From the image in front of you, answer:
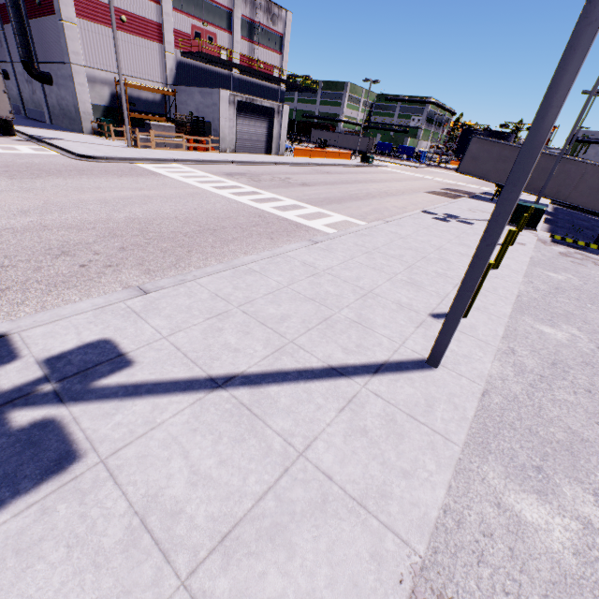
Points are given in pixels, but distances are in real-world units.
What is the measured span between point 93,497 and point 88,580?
1.85 ft

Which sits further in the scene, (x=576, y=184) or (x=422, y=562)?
(x=576, y=184)

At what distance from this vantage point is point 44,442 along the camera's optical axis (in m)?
2.74

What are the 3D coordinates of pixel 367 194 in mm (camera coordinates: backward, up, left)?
(-19812, 6965, -4489)

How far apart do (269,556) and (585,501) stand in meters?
3.32

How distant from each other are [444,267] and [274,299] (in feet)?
17.8

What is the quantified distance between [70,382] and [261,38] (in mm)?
44528

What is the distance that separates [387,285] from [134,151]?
859 inches

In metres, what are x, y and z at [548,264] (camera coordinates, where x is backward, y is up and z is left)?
(-10.64, 1.25, -8.86)

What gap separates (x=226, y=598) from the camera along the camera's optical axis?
201 cm

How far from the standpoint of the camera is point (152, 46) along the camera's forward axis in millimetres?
27062

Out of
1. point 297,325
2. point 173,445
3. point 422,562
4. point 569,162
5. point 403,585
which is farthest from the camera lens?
point 569,162

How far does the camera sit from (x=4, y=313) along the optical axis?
15.2 ft

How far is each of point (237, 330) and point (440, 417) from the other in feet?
9.80

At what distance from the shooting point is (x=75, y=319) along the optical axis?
4.30 meters

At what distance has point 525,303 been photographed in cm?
734

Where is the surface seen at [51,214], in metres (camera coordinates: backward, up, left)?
(-8.59, 2.43, 7.13)

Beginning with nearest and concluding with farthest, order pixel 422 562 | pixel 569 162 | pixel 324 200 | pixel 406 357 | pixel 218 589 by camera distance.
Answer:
pixel 218 589
pixel 422 562
pixel 406 357
pixel 324 200
pixel 569 162

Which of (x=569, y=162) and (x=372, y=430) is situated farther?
(x=569, y=162)

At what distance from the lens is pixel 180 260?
23.3 ft

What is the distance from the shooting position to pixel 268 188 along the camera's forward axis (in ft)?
54.9

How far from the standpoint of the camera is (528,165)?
311 centimetres

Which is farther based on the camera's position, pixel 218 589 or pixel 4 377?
pixel 4 377
